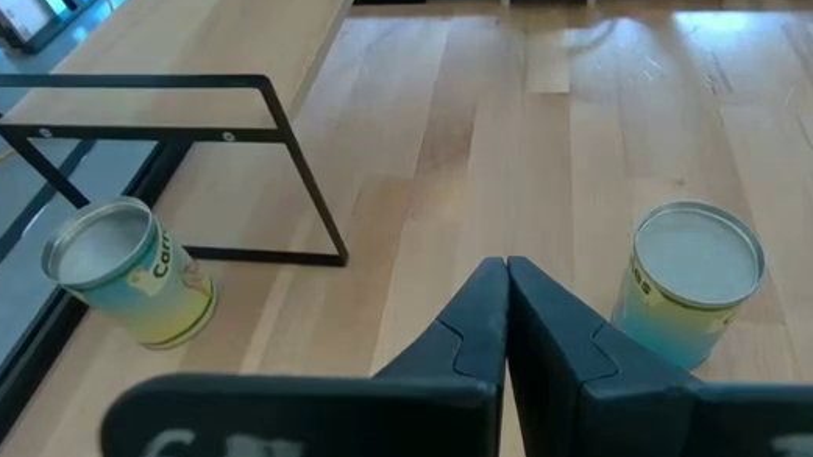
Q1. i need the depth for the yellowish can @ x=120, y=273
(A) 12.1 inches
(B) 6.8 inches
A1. A

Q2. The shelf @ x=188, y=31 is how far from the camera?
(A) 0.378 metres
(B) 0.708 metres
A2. A

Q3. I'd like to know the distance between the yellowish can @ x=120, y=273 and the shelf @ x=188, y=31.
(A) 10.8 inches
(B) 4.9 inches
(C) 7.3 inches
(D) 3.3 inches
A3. C

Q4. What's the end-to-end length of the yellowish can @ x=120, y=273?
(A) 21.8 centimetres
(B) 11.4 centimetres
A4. B

